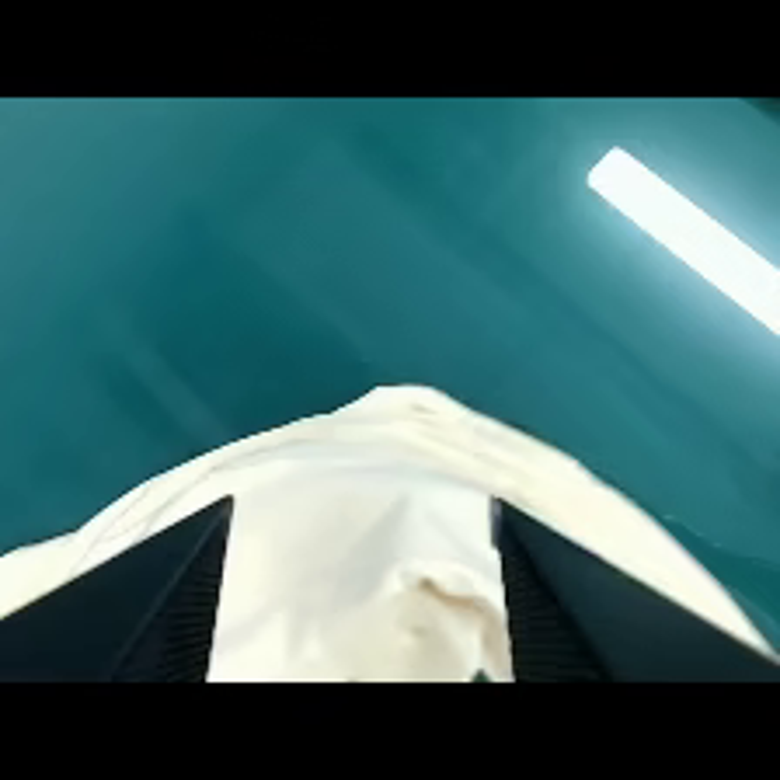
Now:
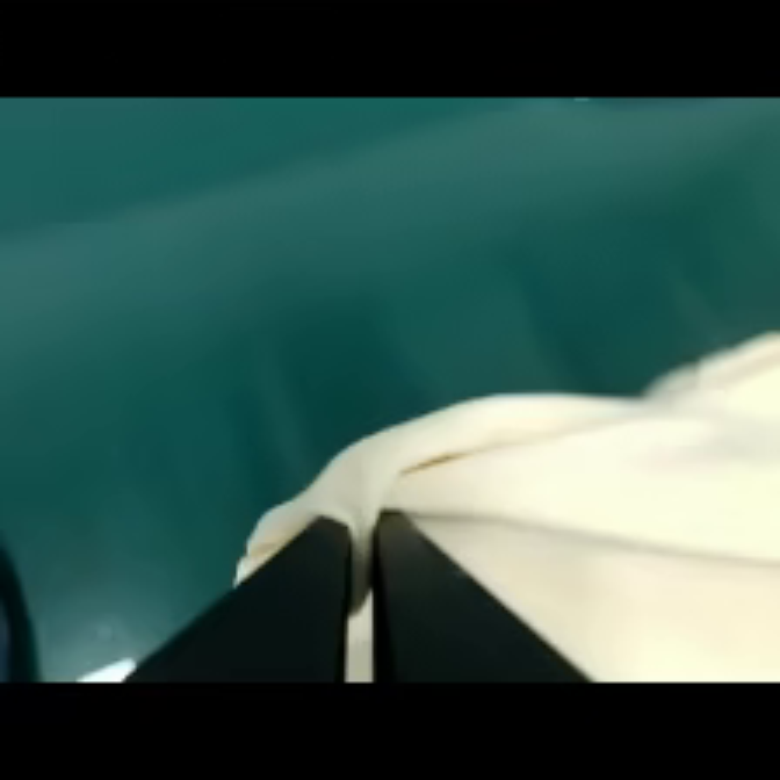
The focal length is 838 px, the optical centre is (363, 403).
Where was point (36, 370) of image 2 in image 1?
out of view
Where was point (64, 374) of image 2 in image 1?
out of view
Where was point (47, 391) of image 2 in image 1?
out of view
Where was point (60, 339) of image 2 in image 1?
out of view
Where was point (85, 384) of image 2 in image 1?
out of view
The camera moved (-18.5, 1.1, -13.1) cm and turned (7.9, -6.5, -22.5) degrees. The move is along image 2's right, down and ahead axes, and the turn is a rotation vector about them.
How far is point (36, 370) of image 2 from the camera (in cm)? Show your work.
In image 1: out of view, so can't triangulate
Depth by eye: about 61.6 cm
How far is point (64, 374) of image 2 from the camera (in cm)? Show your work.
In image 1: out of view, so can't triangulate
Depth by eye: about 61.6 cm
